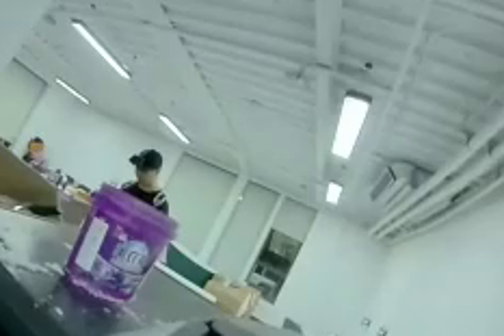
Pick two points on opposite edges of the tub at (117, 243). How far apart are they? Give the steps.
True size ≈ 12.9 cm
Opposite edges: (81, 232), (150, 267)
Size in pixels = √((150 − 81)² + (267 − 232)²) = 77 px
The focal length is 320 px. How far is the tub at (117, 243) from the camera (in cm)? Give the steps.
Depth = focal length × true size / size in pixels = 320 × 12.9 / 77 = 53.6 cm
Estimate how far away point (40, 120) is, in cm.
484.9
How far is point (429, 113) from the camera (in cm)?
229.9
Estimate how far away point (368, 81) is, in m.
2.314
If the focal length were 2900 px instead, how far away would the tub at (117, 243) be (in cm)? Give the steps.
Depth = focal length × true size / size in pixels = 2900 × 12.9 / 77 = 485.8 cm
